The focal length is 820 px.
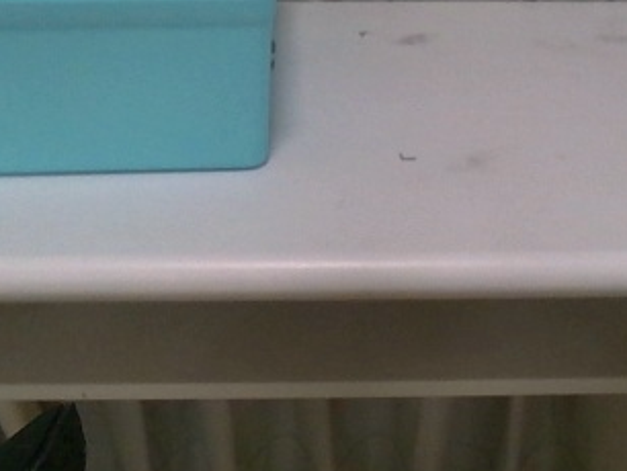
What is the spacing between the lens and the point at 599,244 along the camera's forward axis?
0.426 metres

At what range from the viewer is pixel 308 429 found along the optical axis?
922 millimetres

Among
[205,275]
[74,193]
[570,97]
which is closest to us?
[205,275]

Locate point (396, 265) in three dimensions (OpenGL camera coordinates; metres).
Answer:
(0.042, -0.015, -0.415)

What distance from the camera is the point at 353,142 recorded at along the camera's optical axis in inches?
20.54

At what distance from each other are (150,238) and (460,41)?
343mm

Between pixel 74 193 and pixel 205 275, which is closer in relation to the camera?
pixel 205 275

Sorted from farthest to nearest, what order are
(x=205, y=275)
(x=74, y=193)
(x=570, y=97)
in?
1. (x=570, y=97)
2. (x=74, y=193)
3. (x=205, y=275)

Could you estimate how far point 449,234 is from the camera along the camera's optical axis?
0.435 m

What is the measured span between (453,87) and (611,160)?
13.3 centimetres

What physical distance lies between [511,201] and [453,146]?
0.071m

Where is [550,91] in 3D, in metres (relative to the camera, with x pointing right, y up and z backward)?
(0.168, 0.103, -0.578)

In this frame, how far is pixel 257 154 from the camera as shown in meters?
0.493

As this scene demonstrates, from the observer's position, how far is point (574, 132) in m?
0.531

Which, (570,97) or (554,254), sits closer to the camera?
(554,254)

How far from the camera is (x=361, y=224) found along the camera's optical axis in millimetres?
444

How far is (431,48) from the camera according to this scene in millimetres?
646

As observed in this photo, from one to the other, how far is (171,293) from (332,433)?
55.4 centimetres

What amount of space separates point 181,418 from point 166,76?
55.0cm

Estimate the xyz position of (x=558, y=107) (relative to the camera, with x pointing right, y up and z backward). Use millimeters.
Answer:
(168, 88, -558)

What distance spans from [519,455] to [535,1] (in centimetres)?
49.5

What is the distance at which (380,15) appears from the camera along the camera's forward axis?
719 millimetres
